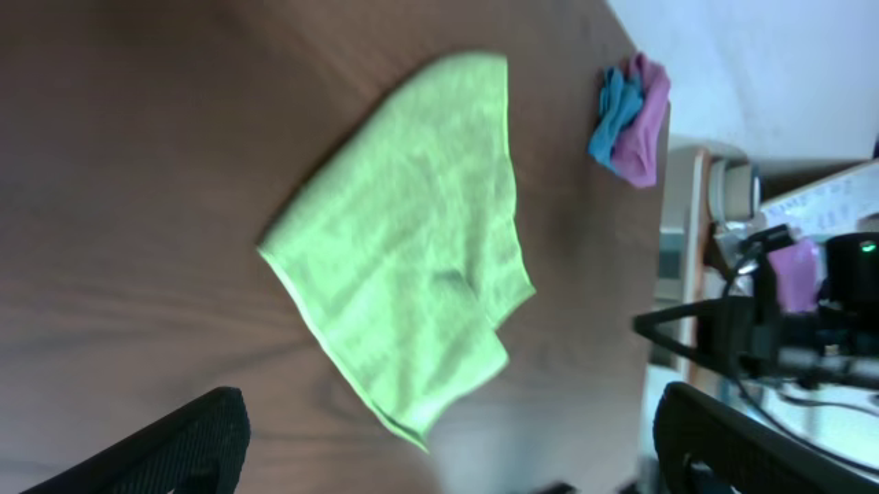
Align with the lime-green cloth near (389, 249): left or right? Reply in plain English.

Relative to the gripper, the lime-green cloth is on the left.

Determine if the end effector, advanced 20 inches along its pointing direction, would still be short of the lime-green cloth.

No.

